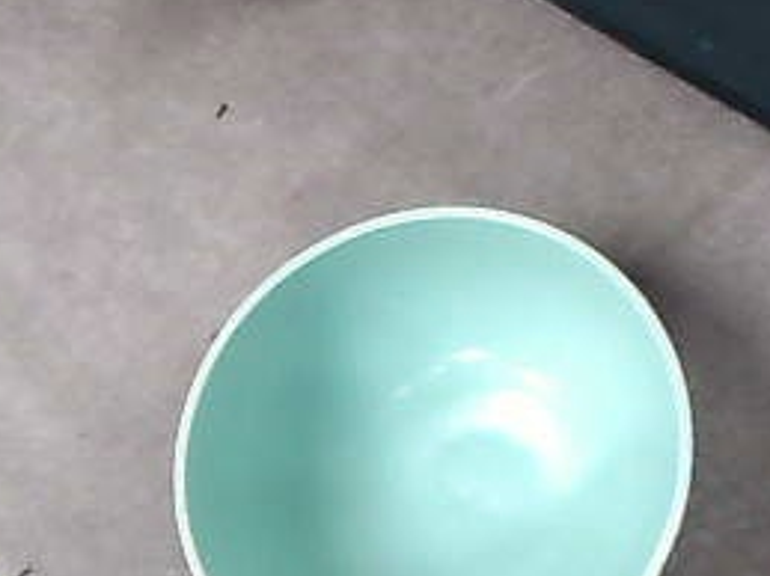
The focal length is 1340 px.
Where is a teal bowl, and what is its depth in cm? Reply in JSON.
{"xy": [438, 461], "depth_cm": 35.7}
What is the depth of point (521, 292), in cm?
33.3
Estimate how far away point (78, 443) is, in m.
0.41
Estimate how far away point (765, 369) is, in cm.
33.7
